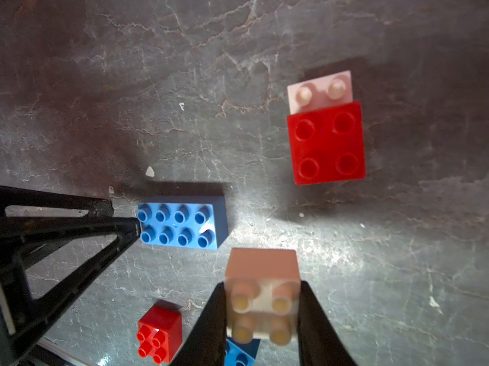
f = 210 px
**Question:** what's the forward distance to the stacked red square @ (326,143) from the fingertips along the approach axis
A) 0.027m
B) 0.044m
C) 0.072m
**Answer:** A)

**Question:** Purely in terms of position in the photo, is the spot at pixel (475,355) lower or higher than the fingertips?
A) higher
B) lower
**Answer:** B)

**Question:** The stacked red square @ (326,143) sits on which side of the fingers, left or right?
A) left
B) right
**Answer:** B)

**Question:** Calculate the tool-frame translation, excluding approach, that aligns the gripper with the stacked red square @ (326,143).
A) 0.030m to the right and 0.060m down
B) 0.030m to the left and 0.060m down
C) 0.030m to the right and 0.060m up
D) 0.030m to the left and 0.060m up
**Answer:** C)

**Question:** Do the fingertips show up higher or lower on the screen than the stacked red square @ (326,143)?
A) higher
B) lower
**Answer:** B)

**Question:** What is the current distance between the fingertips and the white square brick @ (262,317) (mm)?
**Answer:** 9mm

